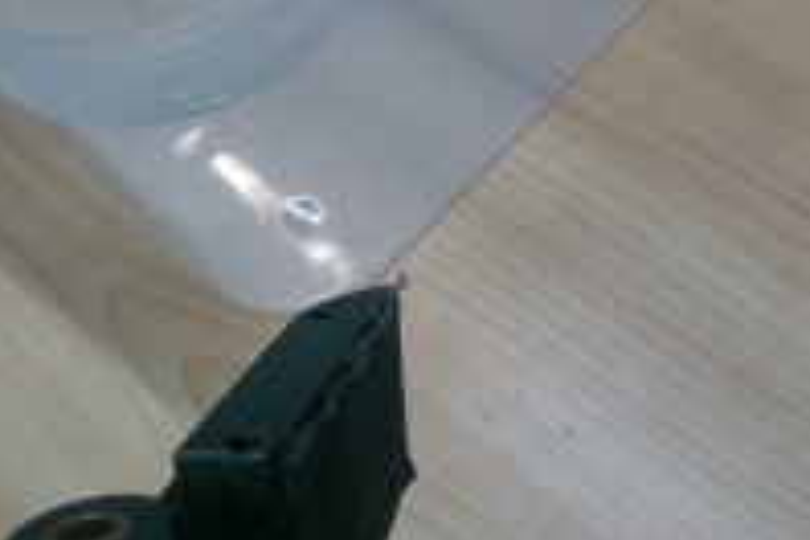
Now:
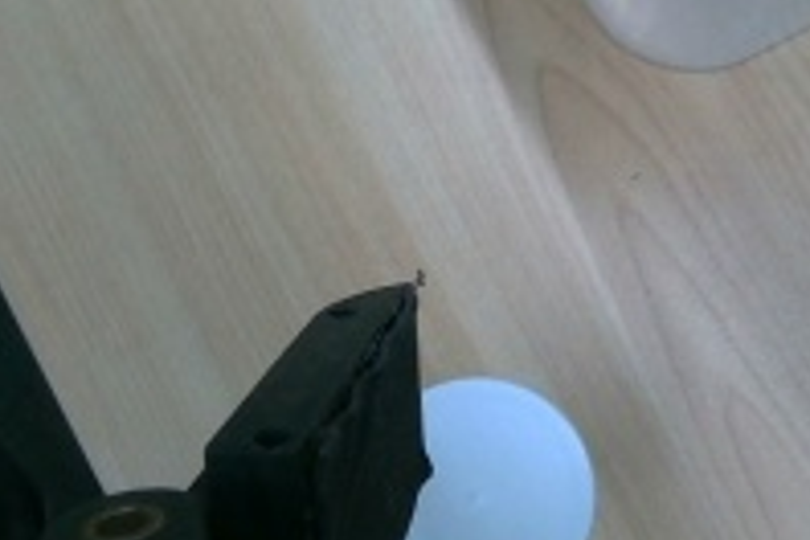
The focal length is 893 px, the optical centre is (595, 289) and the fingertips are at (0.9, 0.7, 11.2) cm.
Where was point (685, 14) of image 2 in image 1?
[306, 262]
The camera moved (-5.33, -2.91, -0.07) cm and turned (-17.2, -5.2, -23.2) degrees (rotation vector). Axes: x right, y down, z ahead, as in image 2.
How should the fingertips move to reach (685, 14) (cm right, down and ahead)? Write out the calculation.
In image 1: (306, 262)
Lens distortion: small
Without the rotation = (306, 262) rotated by (17.2, 5.2, 23.2) degrees = (465, -110)
Disparity in x = 465 - 685 = -220 px
Pixels from centre = 465 - 595 = -130 px
Depth = (focal length * move right - pixels from centre * move ahead) / disparity = (893 * (-5.33) - (-130) * (-0.07)) / (-220) = (-4759.69 - 9.1) / (-220) = -4768.79 / (-220) = 21.7 cm
Right of the camera = (x - centre x) * depth / focal length = (685 - 595) * 21.7 / 893 = 2.2 cm
Down from the camera = (y - centre y) * depth / focal length = (14 - 289) * 21.7 / 893 = -6.7 cm
Offset = (right, down, depth) - fingertips = (2.2, -6.7, 21.7) - (0.9, 0.7, 11.2) = (1.3, -7.4, 10.5) cm
Would closing now pinch that exact spot? no
